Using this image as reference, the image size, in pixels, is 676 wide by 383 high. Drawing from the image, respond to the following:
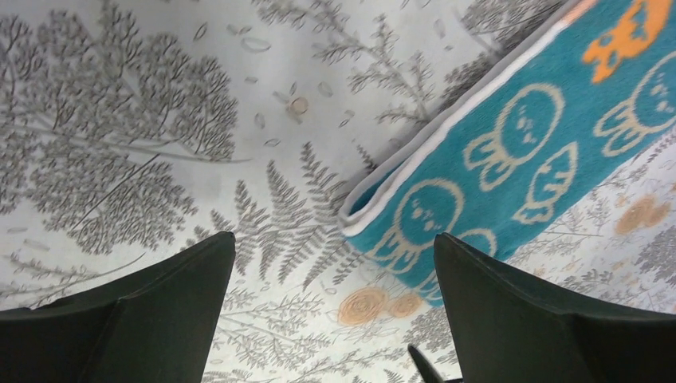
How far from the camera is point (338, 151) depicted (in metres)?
0.18

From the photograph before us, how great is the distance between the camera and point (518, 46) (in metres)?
0.18

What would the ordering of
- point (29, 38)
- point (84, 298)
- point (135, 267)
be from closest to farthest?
point (84, 298) < point (29, 38) < point (135, 267)

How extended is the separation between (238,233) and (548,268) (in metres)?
0.30

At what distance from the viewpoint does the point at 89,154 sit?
139 mm

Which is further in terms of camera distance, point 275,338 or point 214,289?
point 275,338

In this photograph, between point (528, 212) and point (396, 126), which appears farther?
point (528, 212)

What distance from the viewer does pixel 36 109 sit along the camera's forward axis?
12.5 centimetres

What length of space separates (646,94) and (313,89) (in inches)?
8.30

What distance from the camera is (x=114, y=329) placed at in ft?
0.23

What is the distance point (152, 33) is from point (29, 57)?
1.60 inches

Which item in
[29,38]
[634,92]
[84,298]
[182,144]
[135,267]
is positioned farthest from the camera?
[634,92]

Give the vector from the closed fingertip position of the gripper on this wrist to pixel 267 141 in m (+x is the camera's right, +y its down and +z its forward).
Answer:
(-0.031, -0.045, 0.013)

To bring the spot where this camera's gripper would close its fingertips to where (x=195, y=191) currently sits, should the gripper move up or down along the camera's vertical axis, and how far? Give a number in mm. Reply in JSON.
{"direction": "up", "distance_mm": 21}

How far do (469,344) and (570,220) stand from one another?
0.24 meters

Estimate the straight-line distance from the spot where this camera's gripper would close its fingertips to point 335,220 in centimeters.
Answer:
5.3

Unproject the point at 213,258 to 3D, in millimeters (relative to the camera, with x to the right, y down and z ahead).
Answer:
(-46, 23, 125)

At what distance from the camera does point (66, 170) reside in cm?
13.9

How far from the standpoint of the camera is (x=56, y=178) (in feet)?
0.46

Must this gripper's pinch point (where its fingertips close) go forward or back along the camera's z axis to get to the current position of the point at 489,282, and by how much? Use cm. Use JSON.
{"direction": "back", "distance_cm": 5.3}

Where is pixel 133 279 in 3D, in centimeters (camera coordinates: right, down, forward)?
(-5.5, 2.3, 9.1)

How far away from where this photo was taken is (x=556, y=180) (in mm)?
229

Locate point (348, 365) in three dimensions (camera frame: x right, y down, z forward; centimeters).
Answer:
(0.8, 14.5, 28.9)

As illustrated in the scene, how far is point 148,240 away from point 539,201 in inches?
9.41

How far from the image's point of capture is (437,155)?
0.18 metres

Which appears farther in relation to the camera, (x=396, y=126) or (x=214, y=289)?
(x=396, y=126)

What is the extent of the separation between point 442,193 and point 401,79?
2.74 inches
